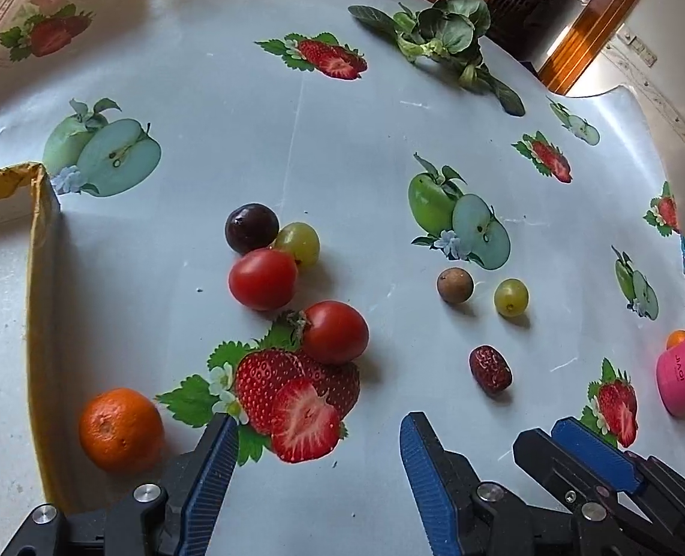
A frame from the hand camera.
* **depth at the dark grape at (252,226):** 179 mm
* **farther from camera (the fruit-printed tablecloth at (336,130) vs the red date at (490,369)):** The fruit-printed tablecloth
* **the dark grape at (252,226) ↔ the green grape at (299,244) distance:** 25 mm
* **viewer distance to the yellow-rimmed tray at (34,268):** 117 mm
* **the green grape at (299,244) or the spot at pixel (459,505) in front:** The spot at pixel (459,505)
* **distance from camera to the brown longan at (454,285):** 211 mm
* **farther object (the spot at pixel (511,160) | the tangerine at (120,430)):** The spot at pixel (511,160)
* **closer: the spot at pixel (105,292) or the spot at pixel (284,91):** The spot at pixel (105,292)
